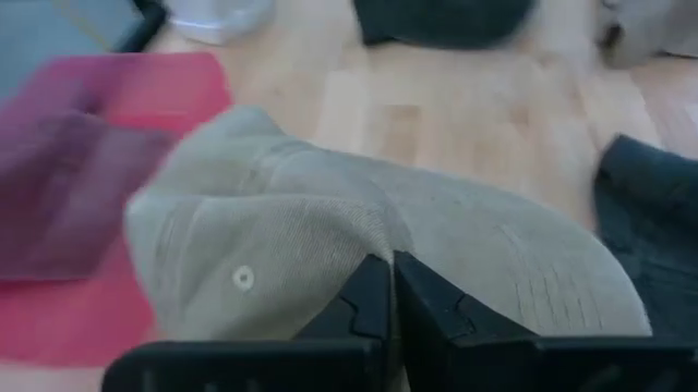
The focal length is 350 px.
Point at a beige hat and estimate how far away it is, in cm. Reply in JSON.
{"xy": [263, 212], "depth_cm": 12.6}
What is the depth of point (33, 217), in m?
0.233
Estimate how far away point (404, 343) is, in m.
0.087
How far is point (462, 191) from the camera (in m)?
0.156
